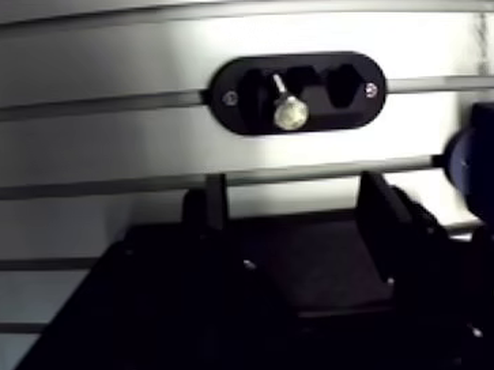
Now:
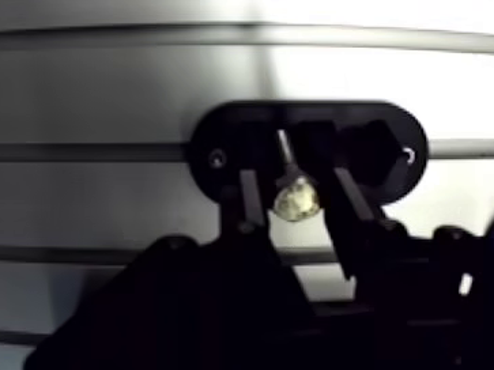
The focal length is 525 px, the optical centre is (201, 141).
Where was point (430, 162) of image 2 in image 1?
[390, 95]
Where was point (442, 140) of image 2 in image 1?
[399, 79]
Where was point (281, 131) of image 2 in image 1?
[275, 75]
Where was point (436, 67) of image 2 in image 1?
[387, 24]
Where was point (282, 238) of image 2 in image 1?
[282, 160]
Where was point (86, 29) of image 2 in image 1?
[127, 11]
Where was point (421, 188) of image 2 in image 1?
[383, 115]
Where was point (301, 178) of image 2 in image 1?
[291, 98]
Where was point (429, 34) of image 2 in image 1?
[380, 0]
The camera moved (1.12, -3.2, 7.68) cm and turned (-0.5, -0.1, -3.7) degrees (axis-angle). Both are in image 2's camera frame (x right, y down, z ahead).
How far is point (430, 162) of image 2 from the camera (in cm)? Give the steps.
In image 1: (390, 95)
Lens distortion: too large to triangulate
Depth ≈ 22.4 cm
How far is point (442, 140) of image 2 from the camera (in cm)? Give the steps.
In image 1: (399, 79)
Lens distortion: too large to triangulate
Depth ≈ 22.4 cm
